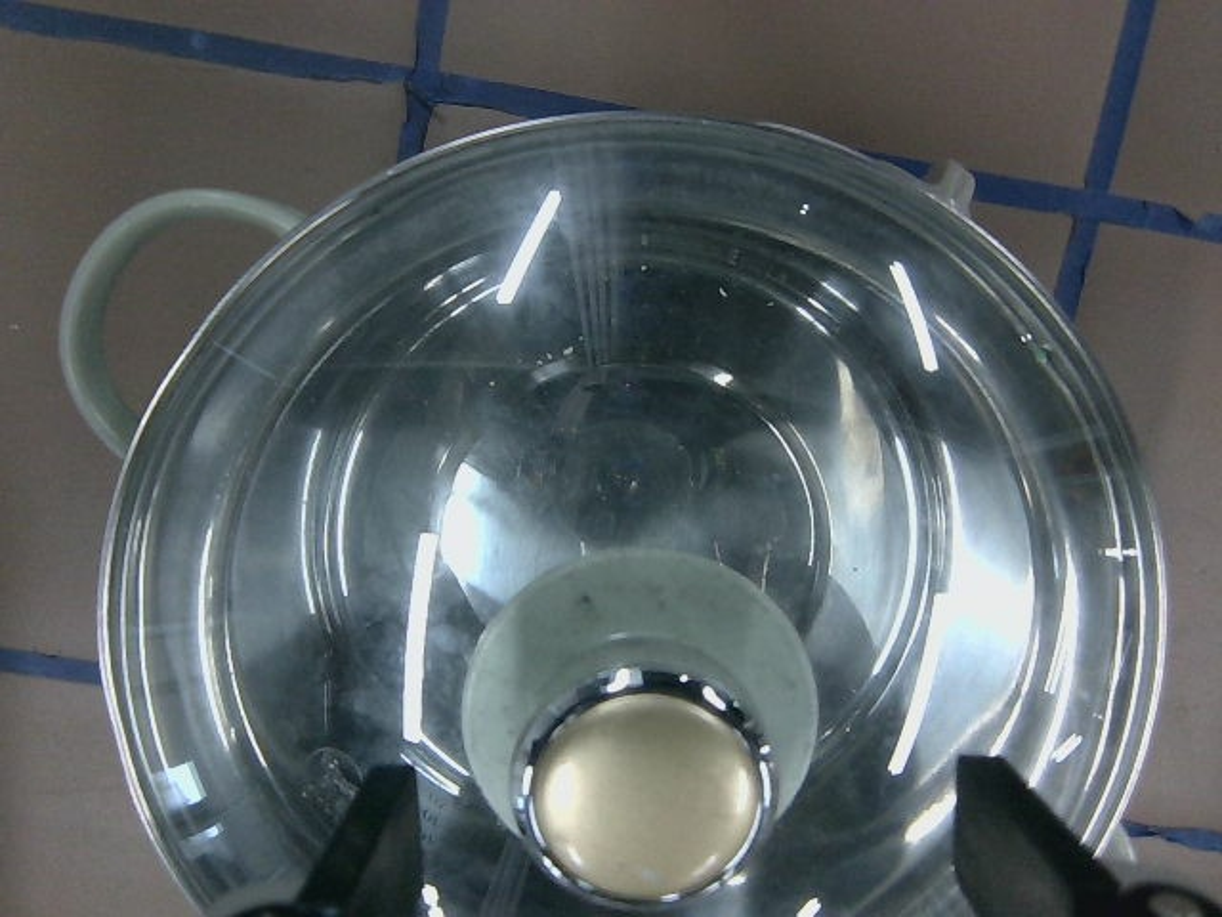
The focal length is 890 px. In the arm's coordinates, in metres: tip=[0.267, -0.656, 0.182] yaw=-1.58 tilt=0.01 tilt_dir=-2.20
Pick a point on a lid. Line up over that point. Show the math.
Lid: pixel (363, 520)
Spot straight below the gripper: (680, 778)
Error right in the image: about -0.075 m
Error up in the image: about 0.034 m
Image right, in the arm's axes = (cos(yaw), sin(yaw)) = (cos(-1.58), sin(-1.58)) = (-0.009, -1.000)
Image up, in the arm's axes = (-sin(yaw), cos(yaw)) = (1.000, -0.009)
Move = error right * image right + error up * image up = -0.075 * (-0.009, -1.000) + 0.034 * (1.000, -0.009) = (0.035, 0.075) m
Goal = tip + move = (0.267, -0.656) + (0.035, 0.075) = (0.302, -0.581) m
Length of the move = sqrt(0.035^2 + 0.075^2) = 0.083 m
Already lined up (within 0.02 m)? 0.083 >= 0.02, so no
